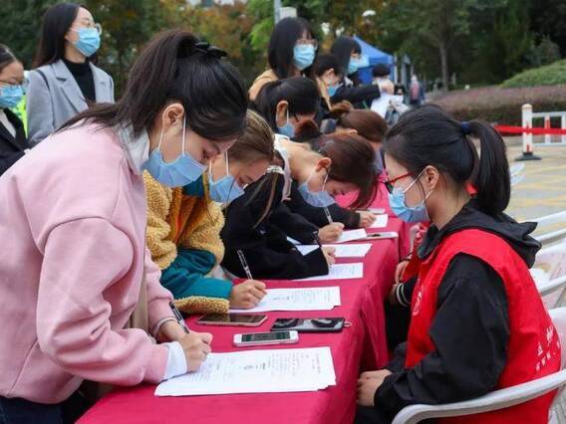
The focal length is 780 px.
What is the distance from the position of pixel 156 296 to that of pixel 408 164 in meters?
0.78

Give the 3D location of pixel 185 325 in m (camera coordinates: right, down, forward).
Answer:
(-0.25, 0.29, 2.01)

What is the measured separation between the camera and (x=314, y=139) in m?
3.64

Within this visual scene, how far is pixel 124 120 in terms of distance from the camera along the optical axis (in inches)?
62.5

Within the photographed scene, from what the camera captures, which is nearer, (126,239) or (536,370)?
(126,239)

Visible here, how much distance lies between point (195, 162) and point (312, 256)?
4.11ft

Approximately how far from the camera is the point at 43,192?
1412mm

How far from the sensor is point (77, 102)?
412 cm

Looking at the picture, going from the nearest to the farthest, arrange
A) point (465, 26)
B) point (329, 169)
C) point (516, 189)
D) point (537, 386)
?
point (537, 386)
point (329, 169)
point (516, 189)
point (465, 26)

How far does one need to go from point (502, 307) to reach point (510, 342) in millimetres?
103

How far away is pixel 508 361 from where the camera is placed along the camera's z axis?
1886 millimetres

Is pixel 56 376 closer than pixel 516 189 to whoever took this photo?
Yes

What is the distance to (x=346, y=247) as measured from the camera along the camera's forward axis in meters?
3.47

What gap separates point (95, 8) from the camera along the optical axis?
19866 millimetres

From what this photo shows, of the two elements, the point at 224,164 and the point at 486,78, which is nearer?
the point at 224,164

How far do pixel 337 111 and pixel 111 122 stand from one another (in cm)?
386

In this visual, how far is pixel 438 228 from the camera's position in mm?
2191

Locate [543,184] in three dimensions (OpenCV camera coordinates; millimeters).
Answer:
(3178, -334, 9566)

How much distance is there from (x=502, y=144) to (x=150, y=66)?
1009mm

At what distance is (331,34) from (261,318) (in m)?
19.7

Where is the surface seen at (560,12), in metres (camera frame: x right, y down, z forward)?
(10.26, -7.39, 29.00)

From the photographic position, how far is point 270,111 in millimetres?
3962

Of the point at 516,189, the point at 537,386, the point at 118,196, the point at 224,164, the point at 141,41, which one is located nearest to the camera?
the point at 118,196
